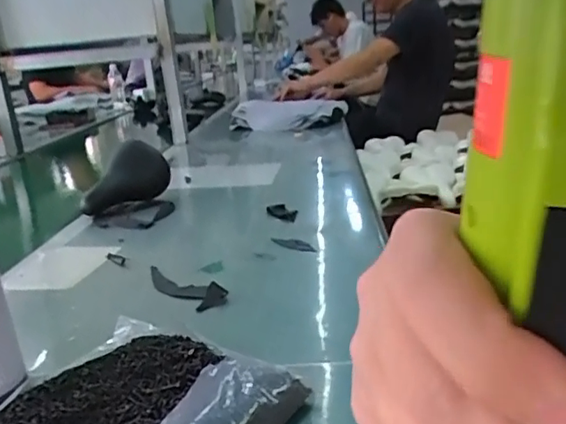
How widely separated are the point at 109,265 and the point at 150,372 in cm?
33.2

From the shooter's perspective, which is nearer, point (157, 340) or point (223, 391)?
point (223, 391)

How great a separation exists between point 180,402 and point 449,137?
7.219ft

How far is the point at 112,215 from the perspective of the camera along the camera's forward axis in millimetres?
986

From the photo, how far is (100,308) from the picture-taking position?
63.9 centimetres

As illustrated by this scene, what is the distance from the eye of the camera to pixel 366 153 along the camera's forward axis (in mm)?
2104

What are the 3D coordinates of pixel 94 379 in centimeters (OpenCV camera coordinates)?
(-15.6, 13.8, 45.7)

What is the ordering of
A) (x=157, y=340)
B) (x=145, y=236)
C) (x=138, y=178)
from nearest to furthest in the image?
(x=157, y=340), (x=145, y=236), (x=138, y=178)

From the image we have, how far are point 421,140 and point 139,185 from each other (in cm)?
151.2

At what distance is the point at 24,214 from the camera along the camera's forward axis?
5.567 feet

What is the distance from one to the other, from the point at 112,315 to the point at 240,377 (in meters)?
0.242

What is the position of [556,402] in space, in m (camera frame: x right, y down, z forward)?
(0.053, 0.037, 0.107)

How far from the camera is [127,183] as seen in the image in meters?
1.030

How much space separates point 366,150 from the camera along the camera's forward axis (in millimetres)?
2146

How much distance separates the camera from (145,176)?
3.433 feet

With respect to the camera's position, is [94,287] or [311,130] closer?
[94,287]

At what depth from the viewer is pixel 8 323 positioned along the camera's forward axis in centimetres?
47.9

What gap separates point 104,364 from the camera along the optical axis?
1.549 feet

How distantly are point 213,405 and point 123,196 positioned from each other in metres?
0.698

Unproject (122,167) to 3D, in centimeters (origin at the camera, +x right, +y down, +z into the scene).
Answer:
(-29.1, -8.0, 100.2)

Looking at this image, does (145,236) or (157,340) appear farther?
(145,236)

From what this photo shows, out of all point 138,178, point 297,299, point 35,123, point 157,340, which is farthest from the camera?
point 35,123

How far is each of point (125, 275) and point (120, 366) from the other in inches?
10.78
